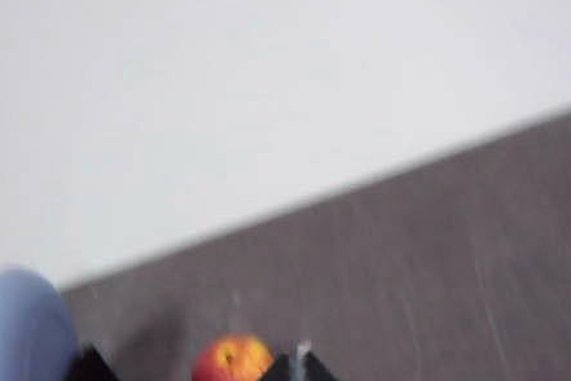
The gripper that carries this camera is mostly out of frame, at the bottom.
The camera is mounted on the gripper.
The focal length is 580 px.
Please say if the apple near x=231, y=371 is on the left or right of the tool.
left
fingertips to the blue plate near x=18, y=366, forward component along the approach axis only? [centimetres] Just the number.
27.0
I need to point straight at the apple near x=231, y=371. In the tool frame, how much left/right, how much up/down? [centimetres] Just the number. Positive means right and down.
(-5.6, 19.7)
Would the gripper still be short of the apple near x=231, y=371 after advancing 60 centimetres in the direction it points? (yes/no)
no
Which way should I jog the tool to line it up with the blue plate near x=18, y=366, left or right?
left
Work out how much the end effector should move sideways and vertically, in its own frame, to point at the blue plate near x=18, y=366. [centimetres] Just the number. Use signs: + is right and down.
(-21.2, 16.8)
